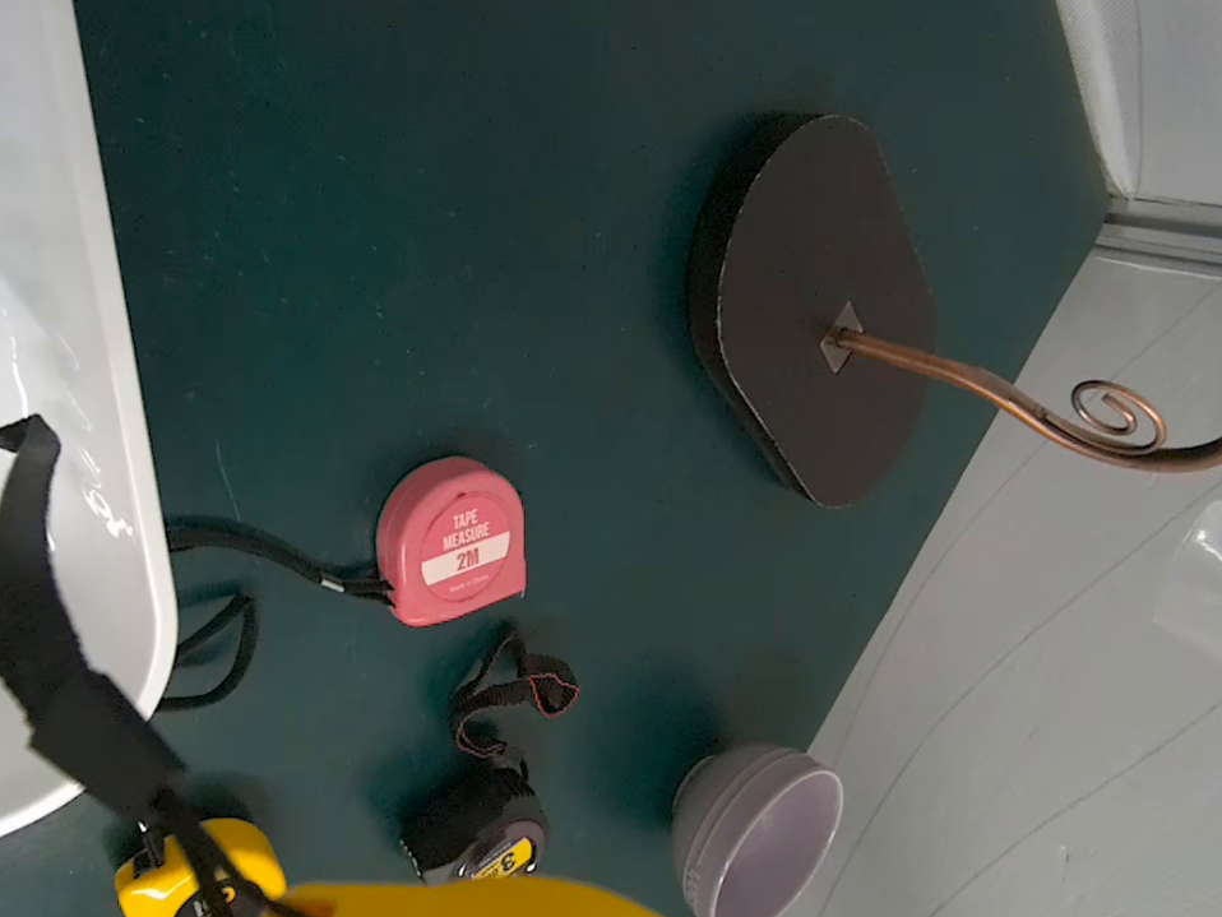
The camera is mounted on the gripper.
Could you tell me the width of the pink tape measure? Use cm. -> 5.9 centimeters.
